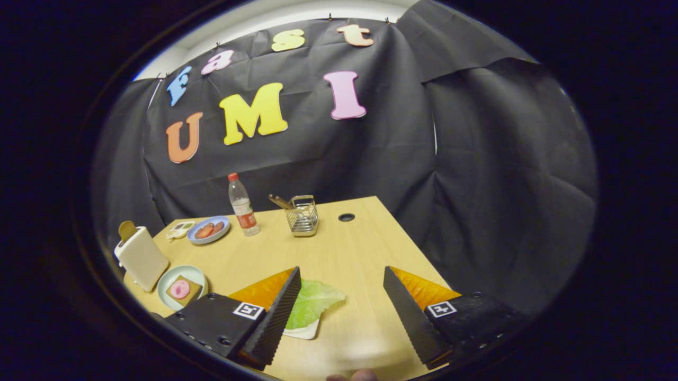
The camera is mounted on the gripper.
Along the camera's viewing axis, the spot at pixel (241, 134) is 702 millimetres out.
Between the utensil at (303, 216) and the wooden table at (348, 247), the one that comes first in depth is the wooden table.
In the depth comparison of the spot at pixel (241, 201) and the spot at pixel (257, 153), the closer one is the spot at pixel (241, 201).
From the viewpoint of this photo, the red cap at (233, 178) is 443 millimetres away.
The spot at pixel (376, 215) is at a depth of 538 millimetres.
